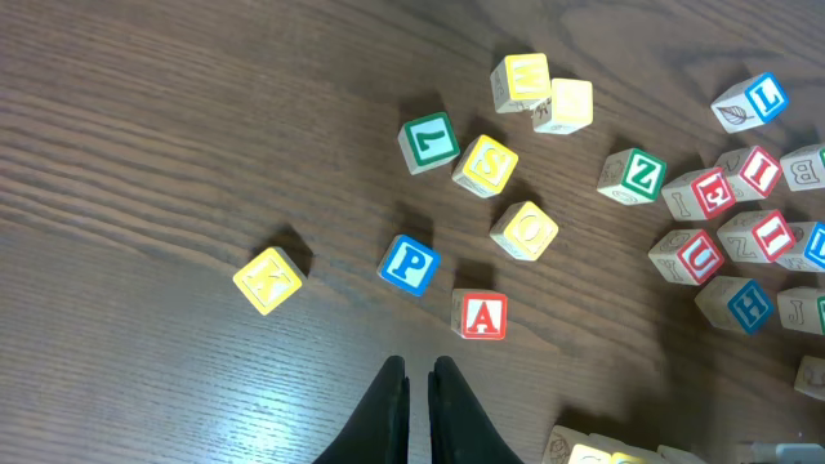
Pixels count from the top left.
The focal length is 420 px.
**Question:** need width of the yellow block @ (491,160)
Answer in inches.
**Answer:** 1.1

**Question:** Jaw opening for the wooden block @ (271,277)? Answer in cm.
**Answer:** 3.3

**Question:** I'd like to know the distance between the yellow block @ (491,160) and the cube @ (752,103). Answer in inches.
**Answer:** 8.3

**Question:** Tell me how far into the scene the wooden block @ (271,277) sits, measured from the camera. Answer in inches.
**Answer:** 9.8

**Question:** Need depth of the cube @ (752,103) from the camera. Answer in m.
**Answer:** 0.310

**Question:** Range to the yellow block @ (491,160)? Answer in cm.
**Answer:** 27.5

